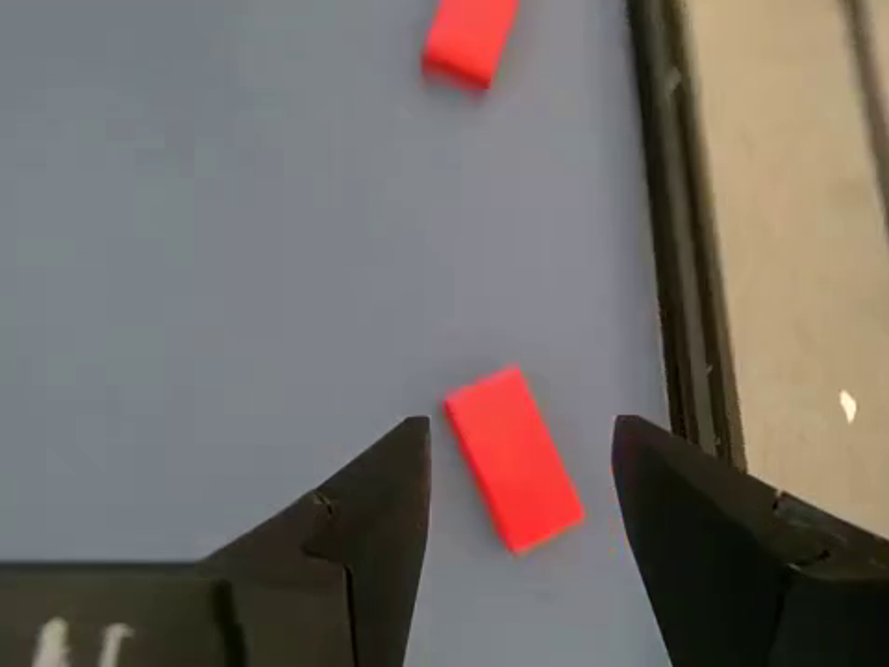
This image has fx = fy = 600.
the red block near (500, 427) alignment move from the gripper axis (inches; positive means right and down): (0.1, 1.8)
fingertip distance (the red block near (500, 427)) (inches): 3.9
